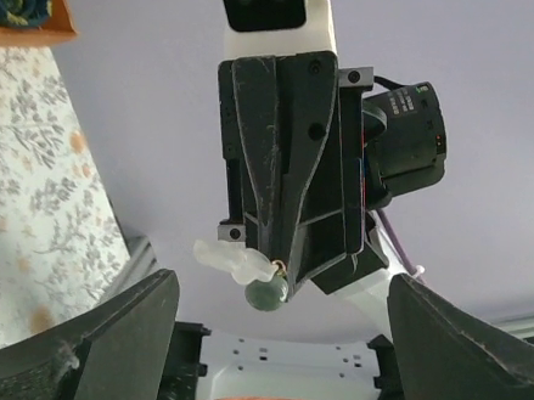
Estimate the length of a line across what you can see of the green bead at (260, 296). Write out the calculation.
Physical size ~ 1.5 cm
Endpoints: (246, 300), (287, 289)
Size in the image = sqrt((287 - 246)**2 + (300 - 289)**2) = 42 px
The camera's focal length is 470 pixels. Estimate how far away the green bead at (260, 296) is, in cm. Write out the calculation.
Depth = focal length * physical size / size in the image = 470 * 1.5 / 42 = 16.8 cm
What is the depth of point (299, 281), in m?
0.191
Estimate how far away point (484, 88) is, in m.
0.670
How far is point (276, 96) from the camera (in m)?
0.220
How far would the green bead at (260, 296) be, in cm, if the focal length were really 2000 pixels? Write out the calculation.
Depth = focal length * physical size / size in the image = 2000 * 1.5 / 42 = 71.4 cm
